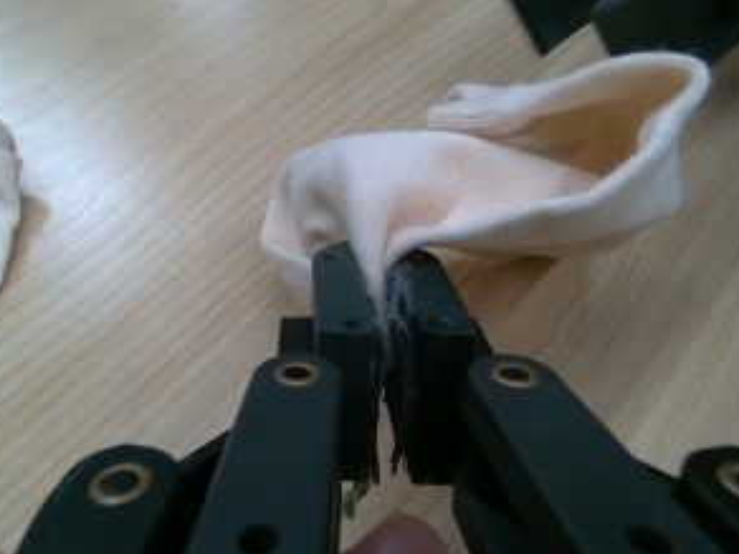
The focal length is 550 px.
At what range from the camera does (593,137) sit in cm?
11.7

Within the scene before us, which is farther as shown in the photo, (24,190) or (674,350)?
(24,190)

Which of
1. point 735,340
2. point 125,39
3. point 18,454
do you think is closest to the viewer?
point 18,454

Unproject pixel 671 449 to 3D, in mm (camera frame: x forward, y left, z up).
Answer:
(122, -64, -36)

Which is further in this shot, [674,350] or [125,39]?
[125,39]

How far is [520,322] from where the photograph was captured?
0.137 metres

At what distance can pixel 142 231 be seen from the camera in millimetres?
165

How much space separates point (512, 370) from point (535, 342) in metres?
0.068

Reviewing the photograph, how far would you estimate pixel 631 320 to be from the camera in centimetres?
14.4

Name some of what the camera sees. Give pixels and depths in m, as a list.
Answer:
- fabric (489,193): 0.114 m

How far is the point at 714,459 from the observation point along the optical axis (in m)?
0.061

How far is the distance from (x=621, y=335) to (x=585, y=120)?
5.6 centimetres

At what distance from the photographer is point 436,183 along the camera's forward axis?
111 mm

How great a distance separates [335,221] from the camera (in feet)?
0.368

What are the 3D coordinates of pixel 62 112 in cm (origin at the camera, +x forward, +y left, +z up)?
(20.9, 12.4, 6.7)

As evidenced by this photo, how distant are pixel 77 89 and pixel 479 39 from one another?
0.171m

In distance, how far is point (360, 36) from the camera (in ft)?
0.790

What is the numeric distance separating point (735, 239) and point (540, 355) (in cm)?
7.0
